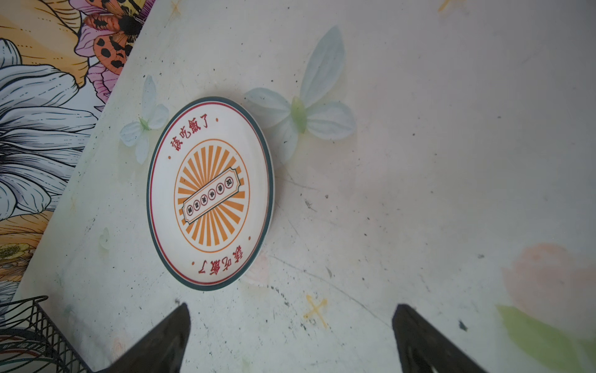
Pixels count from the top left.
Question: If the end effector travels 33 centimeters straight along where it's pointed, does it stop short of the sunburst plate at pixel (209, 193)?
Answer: no

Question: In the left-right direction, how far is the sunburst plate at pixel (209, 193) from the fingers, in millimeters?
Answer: left: 84

